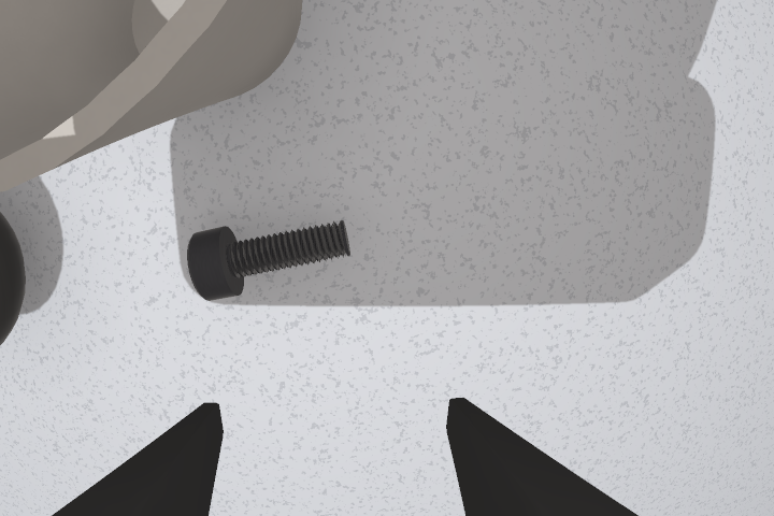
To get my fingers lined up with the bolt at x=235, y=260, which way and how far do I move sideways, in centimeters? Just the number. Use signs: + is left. 2.5
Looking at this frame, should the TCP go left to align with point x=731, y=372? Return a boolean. false
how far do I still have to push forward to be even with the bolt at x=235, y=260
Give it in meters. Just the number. 0.047
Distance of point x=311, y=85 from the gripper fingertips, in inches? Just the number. 3.3
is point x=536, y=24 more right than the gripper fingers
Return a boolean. true
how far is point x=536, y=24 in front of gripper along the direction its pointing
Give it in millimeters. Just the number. 56
